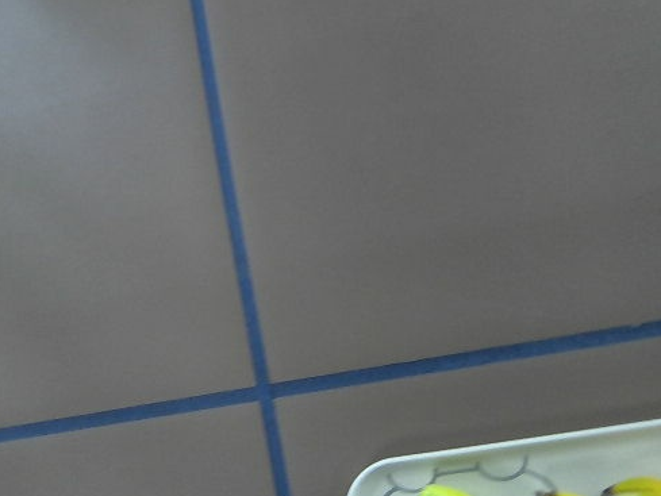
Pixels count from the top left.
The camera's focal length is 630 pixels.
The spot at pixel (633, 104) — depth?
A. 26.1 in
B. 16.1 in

B.

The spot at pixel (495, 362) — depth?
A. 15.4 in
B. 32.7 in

A.

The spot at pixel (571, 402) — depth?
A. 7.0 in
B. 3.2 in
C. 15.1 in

C.

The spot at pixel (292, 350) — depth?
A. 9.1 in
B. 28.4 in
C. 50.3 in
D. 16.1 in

D.

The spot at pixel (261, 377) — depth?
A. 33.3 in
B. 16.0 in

B.

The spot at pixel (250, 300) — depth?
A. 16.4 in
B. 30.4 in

A.

